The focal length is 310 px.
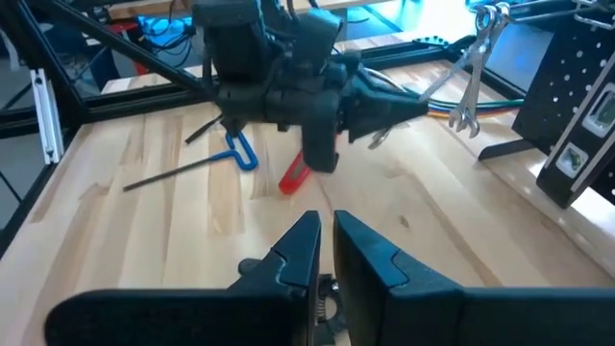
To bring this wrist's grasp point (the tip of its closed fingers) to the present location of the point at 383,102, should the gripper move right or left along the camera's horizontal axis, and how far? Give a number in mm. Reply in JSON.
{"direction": "right", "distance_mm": 62}

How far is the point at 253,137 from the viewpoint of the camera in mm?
491

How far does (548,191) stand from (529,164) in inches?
2.61

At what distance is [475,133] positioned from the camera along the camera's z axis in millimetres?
374

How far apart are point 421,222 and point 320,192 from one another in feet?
0.402

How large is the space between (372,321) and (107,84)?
2.584 ft

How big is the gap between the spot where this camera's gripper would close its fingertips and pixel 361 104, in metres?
0.197

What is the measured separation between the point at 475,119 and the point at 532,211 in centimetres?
12.0

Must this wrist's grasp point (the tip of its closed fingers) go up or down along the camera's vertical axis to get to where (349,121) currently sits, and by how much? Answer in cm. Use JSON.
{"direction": "up", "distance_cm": 6.4}

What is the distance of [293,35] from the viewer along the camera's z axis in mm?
284

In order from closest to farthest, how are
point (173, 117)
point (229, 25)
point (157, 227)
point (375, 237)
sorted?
1. point (375, 237)
2. point (229, 25)
3. point (157, 227)
4. point (173, 117)

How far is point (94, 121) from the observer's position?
0.568 metres

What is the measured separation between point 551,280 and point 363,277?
0.309 metres

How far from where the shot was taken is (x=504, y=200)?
0.356 m

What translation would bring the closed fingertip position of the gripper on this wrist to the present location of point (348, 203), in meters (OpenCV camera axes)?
(0.041, 0.020, 0.264)

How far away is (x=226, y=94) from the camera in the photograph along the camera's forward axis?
309 millimetres

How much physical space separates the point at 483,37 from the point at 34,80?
2.075 ft

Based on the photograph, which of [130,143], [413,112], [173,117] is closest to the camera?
[413,112]

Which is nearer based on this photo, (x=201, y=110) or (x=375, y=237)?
(x=375, y=237)

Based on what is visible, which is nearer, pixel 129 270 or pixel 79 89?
pixel 129 270

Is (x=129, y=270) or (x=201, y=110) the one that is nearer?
(x=129, y=270)

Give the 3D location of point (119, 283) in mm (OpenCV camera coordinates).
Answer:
(-189, 115, 315)

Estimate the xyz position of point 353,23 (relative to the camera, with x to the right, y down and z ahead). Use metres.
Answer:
(0.536, -1.653, 3.499)

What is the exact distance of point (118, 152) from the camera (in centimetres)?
49.1

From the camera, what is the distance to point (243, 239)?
1.131 ft

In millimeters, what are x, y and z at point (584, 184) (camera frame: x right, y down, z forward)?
(270, 13, 299)

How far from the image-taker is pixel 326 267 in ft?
1.020
